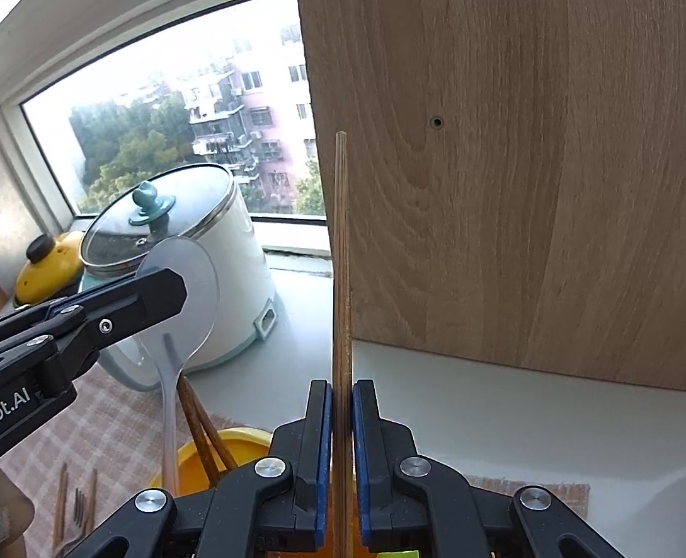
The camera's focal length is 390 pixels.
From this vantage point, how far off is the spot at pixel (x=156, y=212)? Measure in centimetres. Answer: 31.9 centimetres
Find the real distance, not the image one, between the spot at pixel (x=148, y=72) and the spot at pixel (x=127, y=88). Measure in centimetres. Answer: 5.3 centimetres
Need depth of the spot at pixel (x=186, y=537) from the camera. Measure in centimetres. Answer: 6.0 centimetres
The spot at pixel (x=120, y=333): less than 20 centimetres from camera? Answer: Yes
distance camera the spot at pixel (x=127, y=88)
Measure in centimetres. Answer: 42.4 centimetres
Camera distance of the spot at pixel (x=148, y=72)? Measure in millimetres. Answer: 398 millimetres
